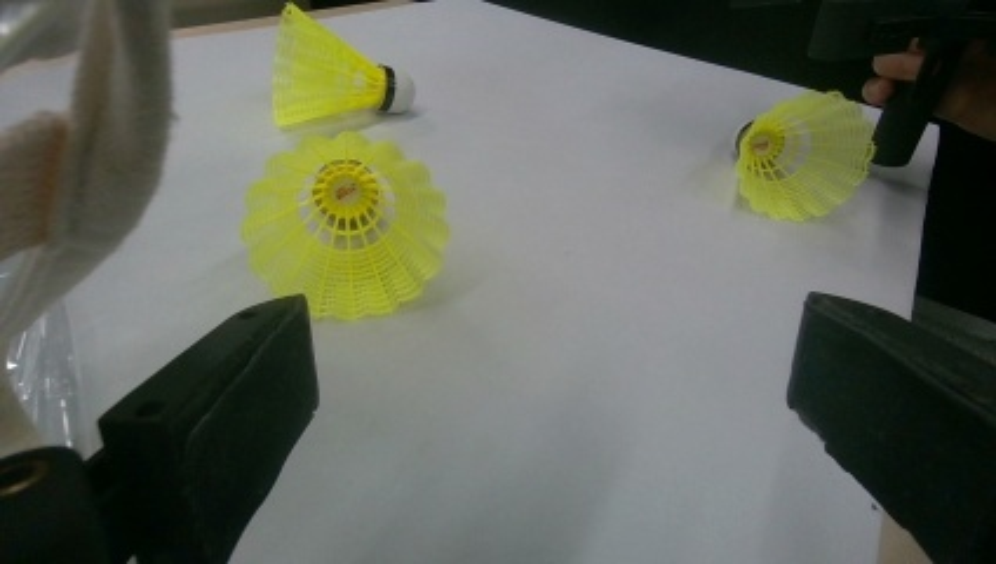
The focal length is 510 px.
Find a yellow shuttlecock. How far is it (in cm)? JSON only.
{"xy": [344, 226], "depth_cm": 20.9}
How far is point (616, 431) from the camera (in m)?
0.16
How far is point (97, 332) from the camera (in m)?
0.17
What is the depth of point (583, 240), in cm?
23.6
